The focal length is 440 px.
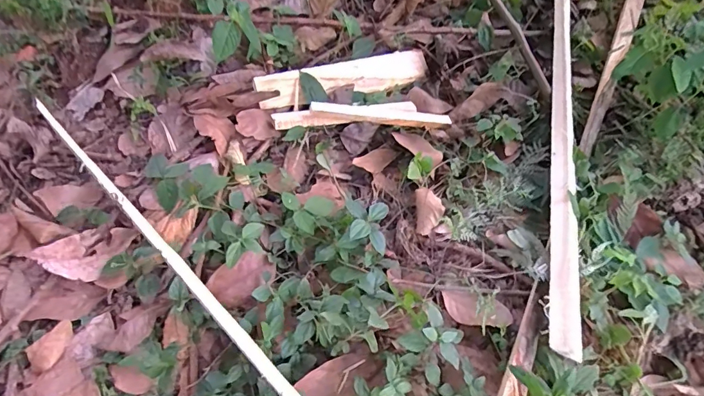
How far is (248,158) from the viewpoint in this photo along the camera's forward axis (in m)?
0.755

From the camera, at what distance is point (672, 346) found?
0.596 meters

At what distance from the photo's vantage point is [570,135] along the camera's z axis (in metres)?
0.700

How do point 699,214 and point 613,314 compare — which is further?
point 699,214

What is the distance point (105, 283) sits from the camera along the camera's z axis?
2.039ft

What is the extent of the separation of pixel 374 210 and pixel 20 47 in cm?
80.3

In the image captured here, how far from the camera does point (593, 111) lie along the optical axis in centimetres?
78.0

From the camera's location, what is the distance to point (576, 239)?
604mm

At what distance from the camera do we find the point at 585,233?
631 mm

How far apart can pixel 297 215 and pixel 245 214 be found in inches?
3.76

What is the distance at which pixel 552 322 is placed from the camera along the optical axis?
535 mm

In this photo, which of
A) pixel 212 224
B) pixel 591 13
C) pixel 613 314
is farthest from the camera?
pixel 591 13

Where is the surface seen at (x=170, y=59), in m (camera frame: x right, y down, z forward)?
(-0.326, -0.249, 0.789)

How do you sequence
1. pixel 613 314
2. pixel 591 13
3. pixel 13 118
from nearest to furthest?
pixel 613 314, pixel 13 118, pixel 591 13

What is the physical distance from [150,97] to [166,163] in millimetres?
147

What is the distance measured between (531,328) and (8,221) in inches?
30.37

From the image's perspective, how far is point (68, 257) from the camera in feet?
2.063

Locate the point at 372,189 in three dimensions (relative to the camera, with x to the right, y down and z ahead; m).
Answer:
(0.034, -0.014, 0.725)

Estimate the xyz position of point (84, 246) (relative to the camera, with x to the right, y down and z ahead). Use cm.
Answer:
(-39.2, 7.2, 64.4)

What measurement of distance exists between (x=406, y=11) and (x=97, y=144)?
2.066ft

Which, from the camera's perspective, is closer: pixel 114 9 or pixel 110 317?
pixel 110 317

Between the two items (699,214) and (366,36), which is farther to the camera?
(366,36)

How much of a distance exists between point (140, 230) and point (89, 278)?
0.311 feet
